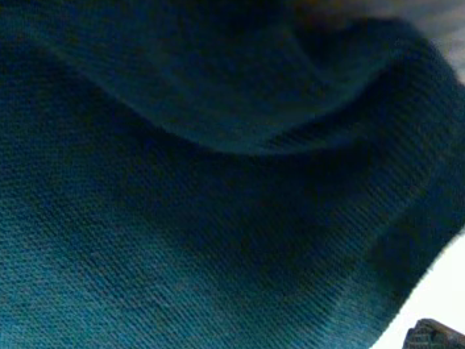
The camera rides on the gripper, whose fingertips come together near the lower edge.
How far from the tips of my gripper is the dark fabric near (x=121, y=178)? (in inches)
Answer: I estimate 1.6 in.
